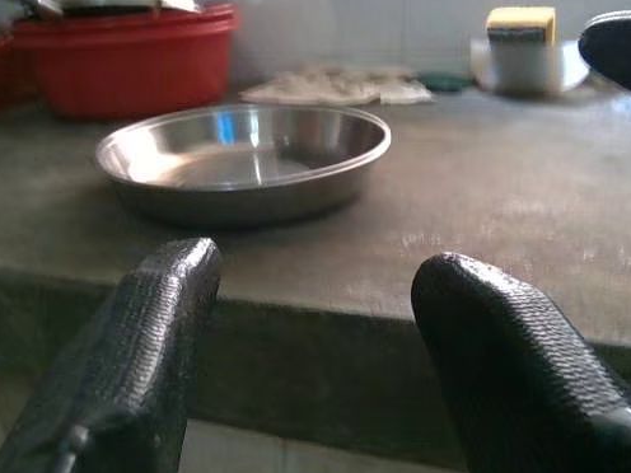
### Is pixel <221, 407> more remote from the camera than pixel <386, 338>? Write 1 for yes and 0 for no.
1

### From where this photo was taken, how far away is pixel <431, 193>?
31.9 centimetres.

### How far is it from pixel <363, 95> over to pixel <452, 262>?
52.2 centimetres.

### Depth to pixel <196, 150>, please.
37.7 centimetres.

